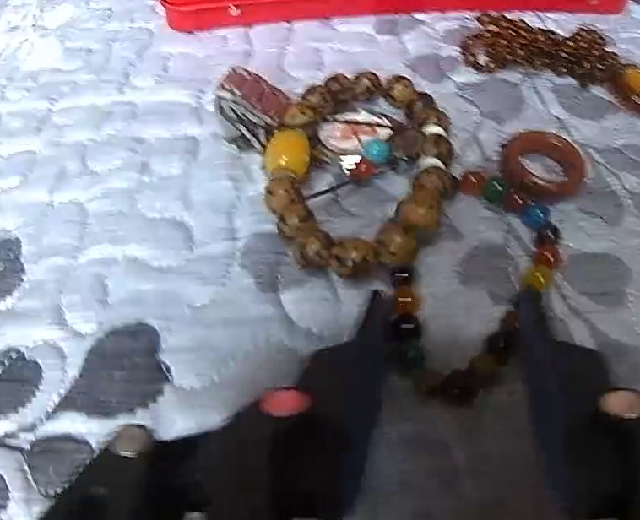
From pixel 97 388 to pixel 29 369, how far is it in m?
0.023

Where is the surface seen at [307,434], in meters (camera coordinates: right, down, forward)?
(-0.003, 0.026, 0.075)

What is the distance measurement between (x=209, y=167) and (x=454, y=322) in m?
0.089

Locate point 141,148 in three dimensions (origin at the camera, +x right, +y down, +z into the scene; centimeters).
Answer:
(-6.3, -3.5, 16.8)

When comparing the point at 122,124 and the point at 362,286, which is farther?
the point at 122,124

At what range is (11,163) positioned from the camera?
0.544 feet

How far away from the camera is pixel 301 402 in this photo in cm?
7.8

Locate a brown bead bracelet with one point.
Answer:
[360,175]

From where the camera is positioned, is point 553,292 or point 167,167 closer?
point 553,292

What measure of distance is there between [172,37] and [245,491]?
19.9 cm

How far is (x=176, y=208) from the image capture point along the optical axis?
154 mm

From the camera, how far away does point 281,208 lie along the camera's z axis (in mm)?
143

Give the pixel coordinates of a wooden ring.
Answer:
(543, 170)

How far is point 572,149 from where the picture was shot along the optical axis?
6.14 inches

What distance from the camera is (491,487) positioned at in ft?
0.346

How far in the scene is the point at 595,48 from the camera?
0.192m

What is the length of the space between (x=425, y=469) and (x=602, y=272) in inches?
3.10

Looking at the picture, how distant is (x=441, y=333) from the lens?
0.422ft

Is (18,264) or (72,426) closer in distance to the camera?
(72,426)
